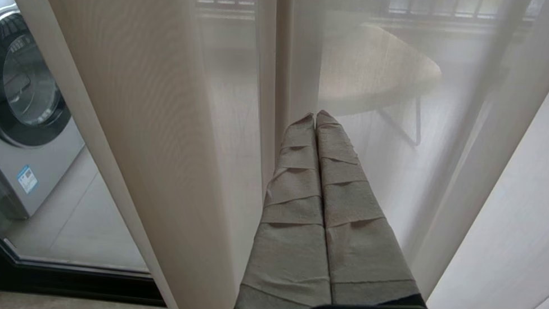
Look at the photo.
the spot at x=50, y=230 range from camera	1.333 metres.
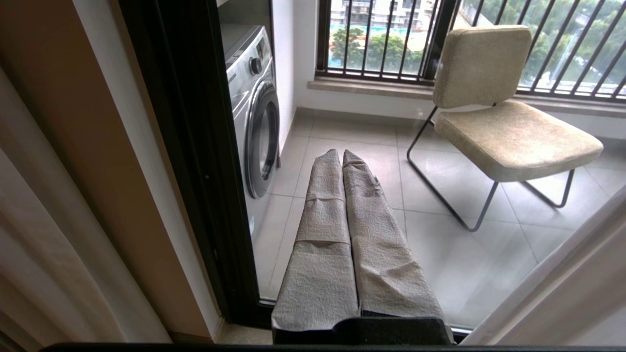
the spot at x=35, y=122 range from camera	0.492 metres.
